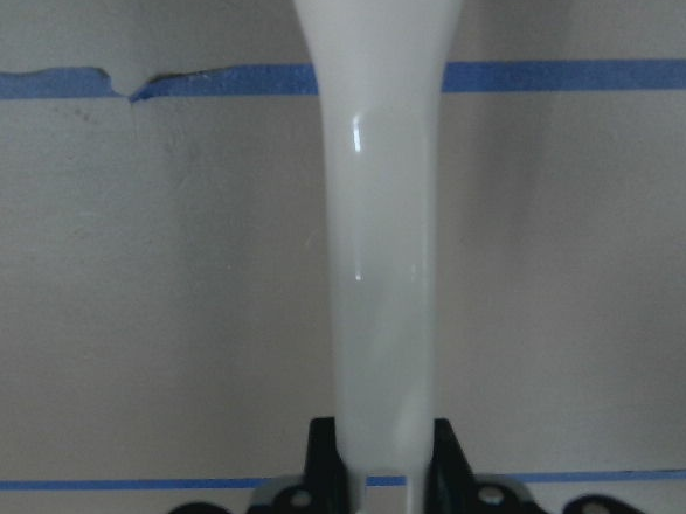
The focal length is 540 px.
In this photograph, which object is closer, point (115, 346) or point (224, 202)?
point (224, 202)

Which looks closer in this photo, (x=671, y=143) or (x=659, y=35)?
(x=659, y=35)

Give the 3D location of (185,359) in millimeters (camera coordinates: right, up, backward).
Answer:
(-74, -48, -252)

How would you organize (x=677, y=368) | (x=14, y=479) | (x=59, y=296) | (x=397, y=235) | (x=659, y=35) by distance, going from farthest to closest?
(x=14, y=479)
(x=677, y=368)
(x=59, y=296)
(x=659, y=35)
(x=397, y=235)

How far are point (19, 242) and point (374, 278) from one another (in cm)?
16.0

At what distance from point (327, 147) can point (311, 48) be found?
2.2cm

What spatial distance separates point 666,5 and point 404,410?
0.142 m

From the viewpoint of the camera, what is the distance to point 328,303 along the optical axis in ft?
0.761

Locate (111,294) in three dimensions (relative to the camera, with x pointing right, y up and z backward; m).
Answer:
(-0.098, -0.016, -0.228)

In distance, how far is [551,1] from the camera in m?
0.160

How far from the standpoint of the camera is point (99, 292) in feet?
0.744

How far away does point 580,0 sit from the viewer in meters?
0.160

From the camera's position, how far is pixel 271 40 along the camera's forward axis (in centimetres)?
16.6

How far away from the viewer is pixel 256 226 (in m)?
0.208

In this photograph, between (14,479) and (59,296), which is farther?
(14,479)

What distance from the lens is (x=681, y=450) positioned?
30.0 centimetres

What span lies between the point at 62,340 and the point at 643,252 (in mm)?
251

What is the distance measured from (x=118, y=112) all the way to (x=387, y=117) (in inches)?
4.20

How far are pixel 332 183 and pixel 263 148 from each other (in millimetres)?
72

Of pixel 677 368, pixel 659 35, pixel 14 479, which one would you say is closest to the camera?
pixel 659 35

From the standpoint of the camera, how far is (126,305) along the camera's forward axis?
232 millimetres

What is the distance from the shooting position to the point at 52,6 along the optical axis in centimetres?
15.9

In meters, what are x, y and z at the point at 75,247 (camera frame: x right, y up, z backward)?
(-0.105, 0.004, -0.212)
